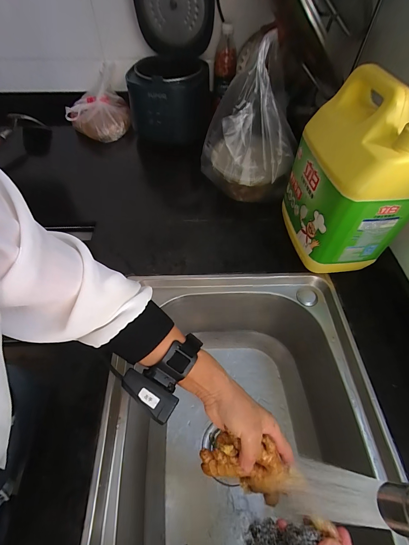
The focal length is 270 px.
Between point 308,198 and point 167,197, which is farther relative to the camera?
point 167,197

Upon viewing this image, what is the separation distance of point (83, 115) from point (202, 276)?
0.585 meters

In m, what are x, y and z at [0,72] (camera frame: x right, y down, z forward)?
(-0.524, -0.515, 0.701)

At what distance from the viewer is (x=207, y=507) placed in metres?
0.465

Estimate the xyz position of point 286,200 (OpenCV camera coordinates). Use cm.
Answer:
(16.2, -14.3, 54.0)

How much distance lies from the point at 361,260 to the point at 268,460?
34.0 cm

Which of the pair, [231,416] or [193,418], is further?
[193,418]

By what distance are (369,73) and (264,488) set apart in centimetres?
54.5

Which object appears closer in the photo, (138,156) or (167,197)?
(138,156)

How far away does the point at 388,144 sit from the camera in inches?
13.46

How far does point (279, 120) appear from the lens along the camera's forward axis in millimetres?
488

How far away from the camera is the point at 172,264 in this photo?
51.8 cm

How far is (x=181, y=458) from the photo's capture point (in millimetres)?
502

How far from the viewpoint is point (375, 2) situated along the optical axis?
0.490 metres

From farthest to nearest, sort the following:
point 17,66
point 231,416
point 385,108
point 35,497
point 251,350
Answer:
point 17,66, point 251,350, point 35,497, point 385,108, point 231,416

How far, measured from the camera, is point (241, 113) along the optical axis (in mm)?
489

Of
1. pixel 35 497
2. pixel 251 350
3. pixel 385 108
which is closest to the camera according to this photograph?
pixel 385 108

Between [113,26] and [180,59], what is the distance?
12.02 inches

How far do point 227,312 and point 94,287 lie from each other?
0.321m

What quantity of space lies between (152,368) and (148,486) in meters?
0.268

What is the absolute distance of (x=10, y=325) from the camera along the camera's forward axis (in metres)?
0.269

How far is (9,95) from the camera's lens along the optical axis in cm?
72.8

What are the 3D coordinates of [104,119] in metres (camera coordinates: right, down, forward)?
(-0.272, -0.418, 0.745)
